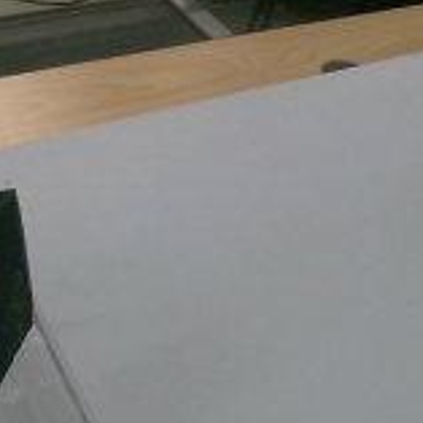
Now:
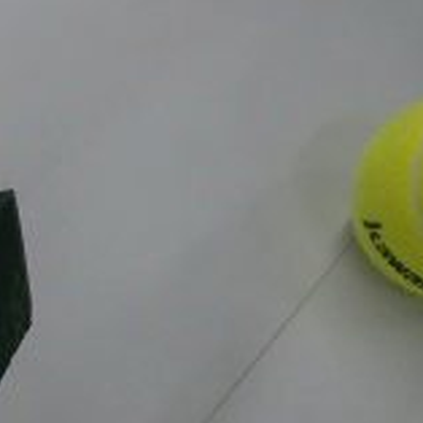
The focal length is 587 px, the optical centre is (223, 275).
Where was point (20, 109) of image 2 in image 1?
[406, 246]
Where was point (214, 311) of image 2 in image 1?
out of view
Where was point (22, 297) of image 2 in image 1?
on the gripper
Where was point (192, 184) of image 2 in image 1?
out of view
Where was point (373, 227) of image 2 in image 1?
out of view
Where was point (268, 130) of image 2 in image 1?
out of view
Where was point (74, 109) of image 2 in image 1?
out of view
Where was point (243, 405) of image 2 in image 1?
out of view
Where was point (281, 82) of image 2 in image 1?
out of view
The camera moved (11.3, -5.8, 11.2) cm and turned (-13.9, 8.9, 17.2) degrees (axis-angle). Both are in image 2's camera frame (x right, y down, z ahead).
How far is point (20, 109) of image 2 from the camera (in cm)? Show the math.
In image 1: (406, 246)
Lens distortion: small
Without the rotation = (406, 246) rotated by (13.9, -8.9, -17.2) degrees = (279, 63)
Shift in x = 279 - 20 = 259 px
Pixels from centre = 279 - 223 = 56 px
Depth = (focal length · move right - pixels from centre · move ahead) / shift = (587 · 11.3 - 56 · 11.2) / 259 = (6633.1 - 627.2) / 259 = 6005.9 / 259 = 23.2 cm
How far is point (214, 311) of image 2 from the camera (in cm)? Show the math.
In image 1: out of view, so can't triangulate
Depth ≈ 19.6 cm
